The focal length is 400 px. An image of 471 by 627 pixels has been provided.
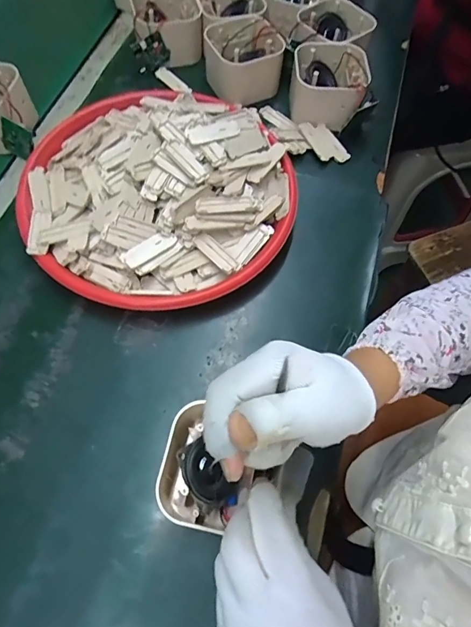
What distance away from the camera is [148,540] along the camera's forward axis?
1.055 feet

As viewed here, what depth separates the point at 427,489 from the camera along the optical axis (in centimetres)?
25.3

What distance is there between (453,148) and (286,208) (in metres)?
0.661

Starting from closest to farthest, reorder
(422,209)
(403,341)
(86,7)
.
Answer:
(403,341) < (86,7) < (422,209)

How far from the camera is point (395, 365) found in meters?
0.286

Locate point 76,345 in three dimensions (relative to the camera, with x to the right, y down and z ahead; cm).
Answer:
(-15.4, 3.2, 39.0)

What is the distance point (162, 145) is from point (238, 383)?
0.308 m

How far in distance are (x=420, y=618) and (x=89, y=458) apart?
26.5 cm

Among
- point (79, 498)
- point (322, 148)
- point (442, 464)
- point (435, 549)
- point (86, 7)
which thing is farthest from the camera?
point (86, 7)

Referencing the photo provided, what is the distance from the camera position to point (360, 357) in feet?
1.000

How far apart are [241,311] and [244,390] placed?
0.650 ft

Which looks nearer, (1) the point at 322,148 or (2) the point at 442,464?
(2) the point at 442,464

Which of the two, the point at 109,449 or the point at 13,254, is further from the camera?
the point at 13,254

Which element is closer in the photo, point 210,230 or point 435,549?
point 435,549

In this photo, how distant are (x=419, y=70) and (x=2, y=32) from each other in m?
0.745

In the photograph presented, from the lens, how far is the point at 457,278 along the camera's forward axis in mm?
348

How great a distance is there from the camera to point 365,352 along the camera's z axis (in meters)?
0.302

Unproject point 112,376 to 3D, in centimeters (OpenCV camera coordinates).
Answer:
(-11.6, 6.0, 37.8)

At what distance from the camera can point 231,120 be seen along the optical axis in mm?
450

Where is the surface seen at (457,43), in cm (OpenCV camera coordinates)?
(40.5, -49.2, 74.7)

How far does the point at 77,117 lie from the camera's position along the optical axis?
1.571ft

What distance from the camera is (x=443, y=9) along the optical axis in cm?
75.9

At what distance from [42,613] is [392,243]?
1097 mm
